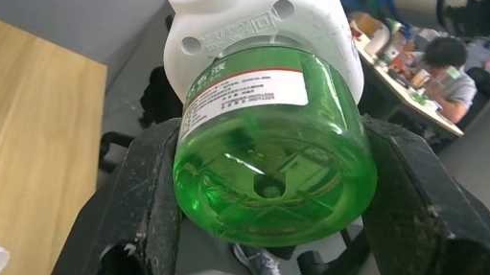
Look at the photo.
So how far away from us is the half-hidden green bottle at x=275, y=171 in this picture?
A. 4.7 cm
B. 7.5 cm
B
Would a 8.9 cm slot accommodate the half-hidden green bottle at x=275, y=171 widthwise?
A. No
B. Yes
B
